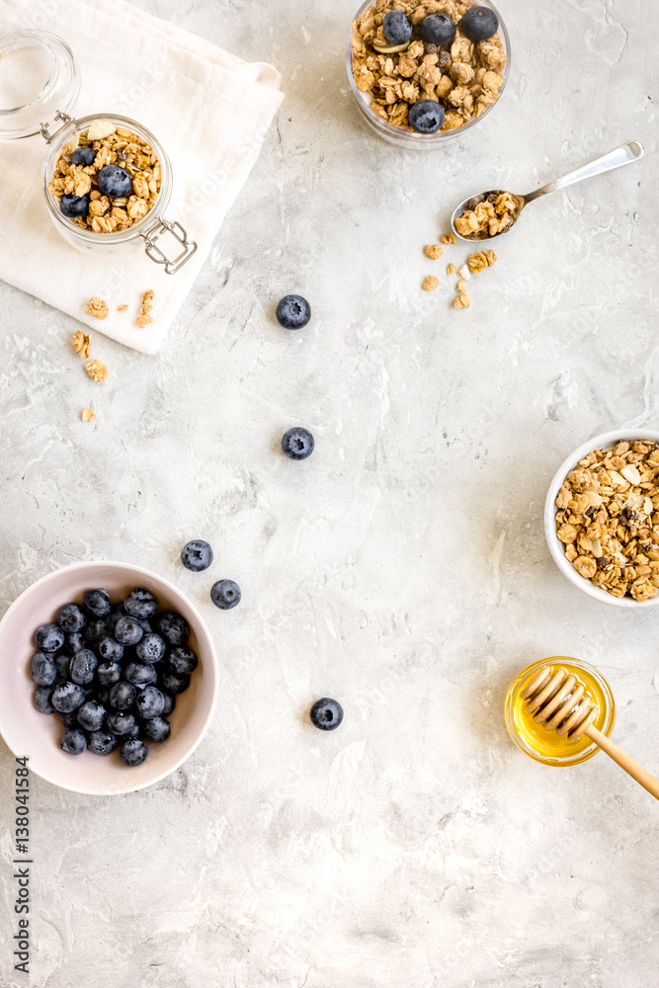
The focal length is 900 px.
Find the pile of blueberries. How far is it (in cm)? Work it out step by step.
Position in the image: (112, 672)
Edge pixels: (80, 753), (141, 587)
Size in pixels = sqrt((141 - 80)**2 + (753 - 587)**2) = 177 px
Real size ~ 9.4 cm
Distance = focal length * real size / size in pixels = 900 * 9.4 / 177 = 47.8 cm
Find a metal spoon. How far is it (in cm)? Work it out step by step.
Position in the image: (555, 186)
Edge pixels: (451, 227), (644, 148)
Size in pixels = sqrt((644 - 451)**2 + (227 - 148)**2) = 209 px
Real size ~ 12.1 cm
Distance = focal length * real size / size in pixels = 900 * 12.1 / 209 = 52.1 cm
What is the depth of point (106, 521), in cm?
52.2
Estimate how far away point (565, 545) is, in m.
0.499
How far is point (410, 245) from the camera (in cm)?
52.6
